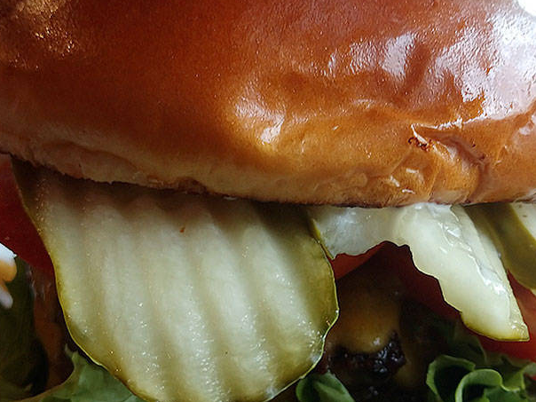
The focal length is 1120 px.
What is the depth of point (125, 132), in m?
0.166
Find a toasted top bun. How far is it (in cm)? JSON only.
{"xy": [297, 71], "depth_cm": 16.8}
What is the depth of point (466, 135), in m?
0.174
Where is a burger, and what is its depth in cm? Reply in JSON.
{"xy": [283, 245], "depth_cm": 18.1}
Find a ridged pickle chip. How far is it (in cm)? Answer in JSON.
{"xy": [185, 289], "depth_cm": 17.4}
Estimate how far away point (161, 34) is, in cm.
16.8
